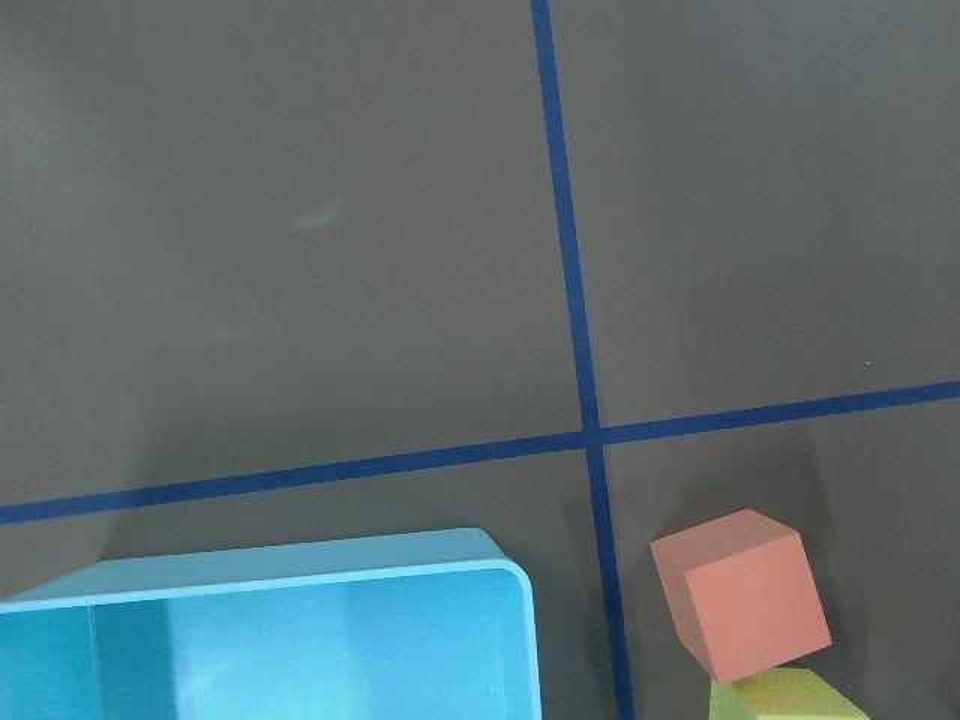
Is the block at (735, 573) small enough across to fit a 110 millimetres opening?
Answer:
Yes
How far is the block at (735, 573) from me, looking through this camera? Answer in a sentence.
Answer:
It's roughly 354 millimetres from the lens.
